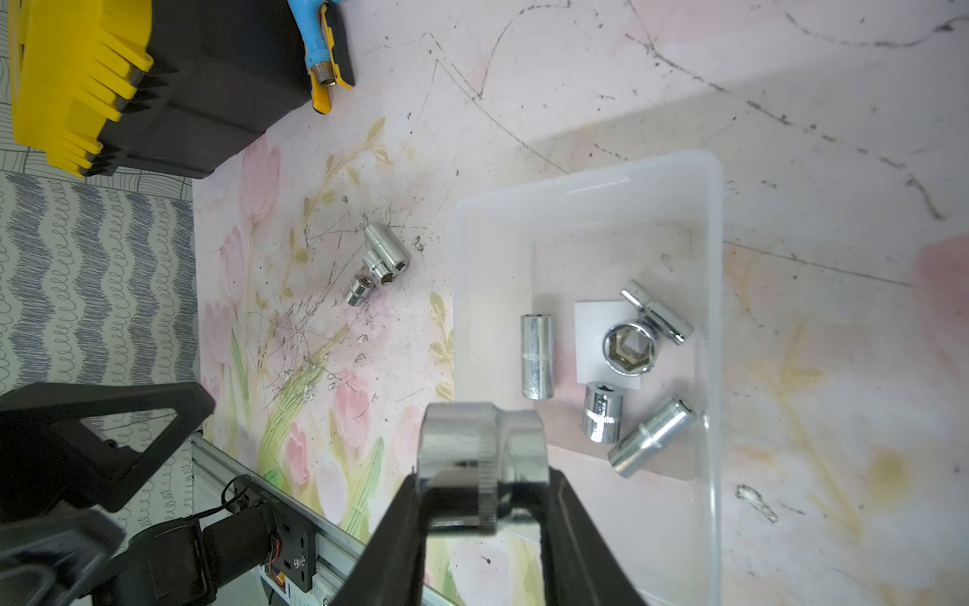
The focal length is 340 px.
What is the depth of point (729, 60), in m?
0.162
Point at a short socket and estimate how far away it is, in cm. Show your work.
Location: (375, 263)
Opposite edges: (366, 253), (388, 283)
Apparent size = sqrt((388 - 366)^2 + (283 - 253)^2) = 37 px
Actual size: about 3.2 cm
Depth = focal length * actual size / apparent size = 340 * 3.2 / 37 = 29.4 cm
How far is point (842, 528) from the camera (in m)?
0.145
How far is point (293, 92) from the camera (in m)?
0.347
